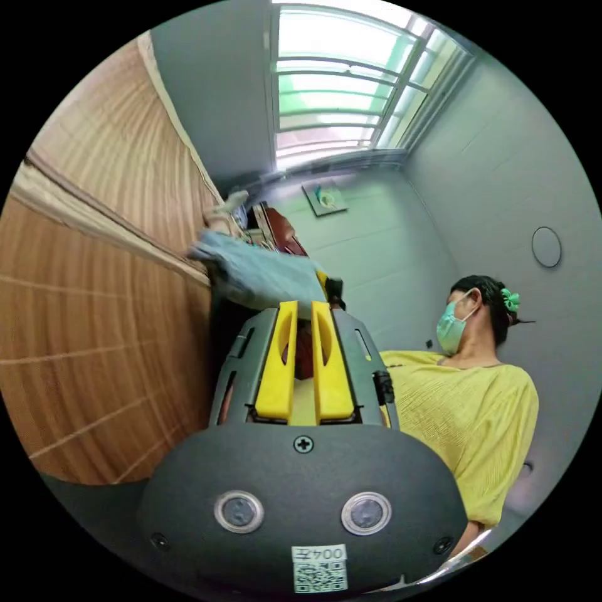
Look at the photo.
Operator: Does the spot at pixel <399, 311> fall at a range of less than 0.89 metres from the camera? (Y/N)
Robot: N
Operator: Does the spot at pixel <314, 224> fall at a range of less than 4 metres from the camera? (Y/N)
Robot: Y
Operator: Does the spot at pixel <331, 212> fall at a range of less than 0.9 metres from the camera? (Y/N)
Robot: N
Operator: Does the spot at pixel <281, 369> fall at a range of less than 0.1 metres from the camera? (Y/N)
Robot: Y
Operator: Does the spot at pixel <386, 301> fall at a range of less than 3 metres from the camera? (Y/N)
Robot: Y
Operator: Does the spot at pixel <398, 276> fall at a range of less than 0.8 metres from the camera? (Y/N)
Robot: N
